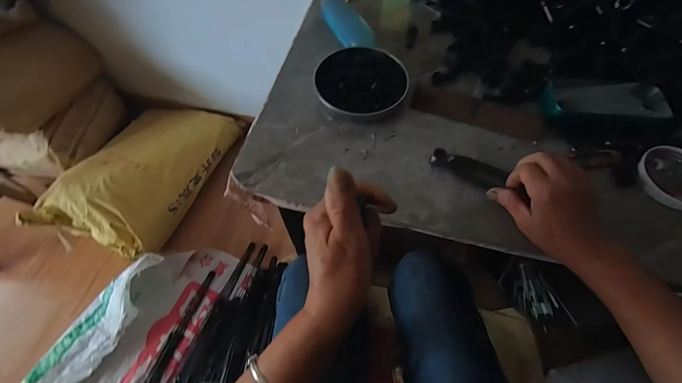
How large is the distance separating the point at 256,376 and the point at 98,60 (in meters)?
1.502

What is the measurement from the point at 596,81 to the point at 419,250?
1.258 feet

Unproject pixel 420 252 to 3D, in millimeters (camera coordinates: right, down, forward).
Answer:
(142, 108, 544)

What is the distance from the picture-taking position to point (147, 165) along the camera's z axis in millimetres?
1130

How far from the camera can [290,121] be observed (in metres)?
0.464

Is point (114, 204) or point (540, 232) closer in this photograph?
point (540, 232)

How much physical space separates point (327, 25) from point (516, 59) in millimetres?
331

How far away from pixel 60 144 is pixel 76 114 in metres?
0.129

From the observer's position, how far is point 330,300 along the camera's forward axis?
0.739 ft

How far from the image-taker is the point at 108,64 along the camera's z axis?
51.31 inches

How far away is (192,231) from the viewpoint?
46.22 inches

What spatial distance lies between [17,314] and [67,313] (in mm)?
167

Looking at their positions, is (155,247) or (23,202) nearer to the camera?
(155,247)

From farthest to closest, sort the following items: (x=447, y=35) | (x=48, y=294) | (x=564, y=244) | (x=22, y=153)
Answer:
1. (x=22, y=153)
2. (x=48, y=294)
3. (x=447, y=35)
4. (x=564, y=244)

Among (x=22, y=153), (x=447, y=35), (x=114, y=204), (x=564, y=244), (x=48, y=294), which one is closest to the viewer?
(x=564, y=244)

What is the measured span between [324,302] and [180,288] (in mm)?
1076

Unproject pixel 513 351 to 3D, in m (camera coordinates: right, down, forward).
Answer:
(0.569, 0.525, 1.009)

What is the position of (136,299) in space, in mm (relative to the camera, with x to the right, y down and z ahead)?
(-702, 371, 1052)

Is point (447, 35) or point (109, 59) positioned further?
point (109, 59)

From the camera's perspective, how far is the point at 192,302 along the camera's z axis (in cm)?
108.5

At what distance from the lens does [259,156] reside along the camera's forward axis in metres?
0.426

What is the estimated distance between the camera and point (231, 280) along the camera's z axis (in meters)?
1.109

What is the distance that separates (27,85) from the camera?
101.5 cm
